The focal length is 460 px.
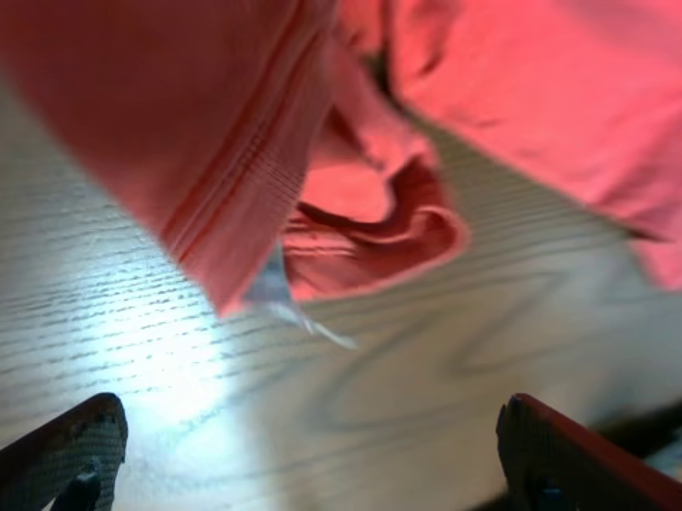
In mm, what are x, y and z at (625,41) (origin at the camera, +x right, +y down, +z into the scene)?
(160, -120, 266)

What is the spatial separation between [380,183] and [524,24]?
0.108 meters

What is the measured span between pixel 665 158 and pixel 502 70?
0.566 feet

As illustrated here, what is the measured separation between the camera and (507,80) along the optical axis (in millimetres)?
240

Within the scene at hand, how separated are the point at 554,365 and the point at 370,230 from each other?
22.4 cm

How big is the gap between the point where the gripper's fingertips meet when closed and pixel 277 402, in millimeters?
162

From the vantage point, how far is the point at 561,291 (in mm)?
330

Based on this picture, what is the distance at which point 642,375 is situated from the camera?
17.13 inches

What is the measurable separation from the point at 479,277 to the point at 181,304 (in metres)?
0.177

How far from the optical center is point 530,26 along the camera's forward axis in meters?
0.232

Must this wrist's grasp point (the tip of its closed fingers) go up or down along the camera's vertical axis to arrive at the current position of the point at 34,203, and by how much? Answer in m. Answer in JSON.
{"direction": "up", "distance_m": 0.053}

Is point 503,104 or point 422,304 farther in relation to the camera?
point 422,304

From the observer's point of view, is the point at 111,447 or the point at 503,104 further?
the point at 503,104

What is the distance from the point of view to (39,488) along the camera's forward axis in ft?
0.213

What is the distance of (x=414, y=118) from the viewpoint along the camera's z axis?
224mm

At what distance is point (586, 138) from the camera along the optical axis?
0.284 m

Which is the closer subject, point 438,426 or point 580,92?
point 580,92

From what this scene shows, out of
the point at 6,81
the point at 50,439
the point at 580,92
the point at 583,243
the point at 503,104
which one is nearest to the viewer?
the point at 50,439

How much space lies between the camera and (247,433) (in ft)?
0.809

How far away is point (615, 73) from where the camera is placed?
273mm

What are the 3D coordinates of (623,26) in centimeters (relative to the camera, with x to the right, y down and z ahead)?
(15.5, -12.7, 26.1)

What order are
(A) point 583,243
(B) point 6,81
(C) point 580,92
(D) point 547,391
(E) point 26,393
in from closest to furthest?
(B) point 6,81 → (E) point 26,393 → (C) point 580,92 → (A) point 583,243 → (D) point 547,391

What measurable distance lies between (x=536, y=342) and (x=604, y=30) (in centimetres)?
20.3

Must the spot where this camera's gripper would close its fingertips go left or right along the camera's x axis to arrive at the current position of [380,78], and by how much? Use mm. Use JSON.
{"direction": "right", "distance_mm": 23}

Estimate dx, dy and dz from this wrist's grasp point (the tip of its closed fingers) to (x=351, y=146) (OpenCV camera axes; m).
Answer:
(0.010, -0.082, 0.108)

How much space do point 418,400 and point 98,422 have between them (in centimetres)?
24.6

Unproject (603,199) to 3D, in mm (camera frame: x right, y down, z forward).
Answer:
(173, -37, 313)
